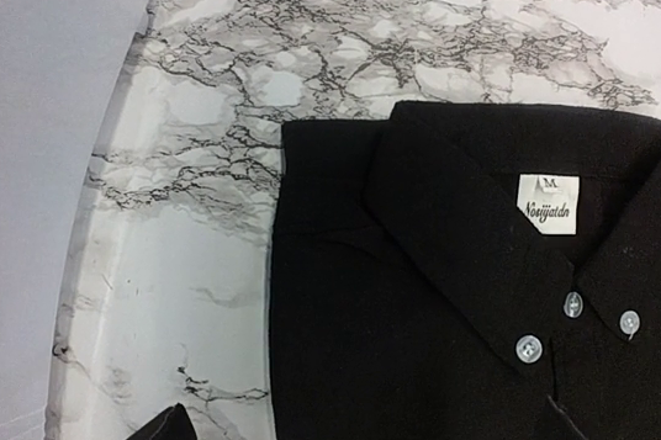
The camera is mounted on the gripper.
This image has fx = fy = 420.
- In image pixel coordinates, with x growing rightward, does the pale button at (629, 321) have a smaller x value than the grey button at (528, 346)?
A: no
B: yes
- A
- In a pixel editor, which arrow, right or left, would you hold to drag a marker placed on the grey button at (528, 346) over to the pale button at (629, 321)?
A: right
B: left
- A
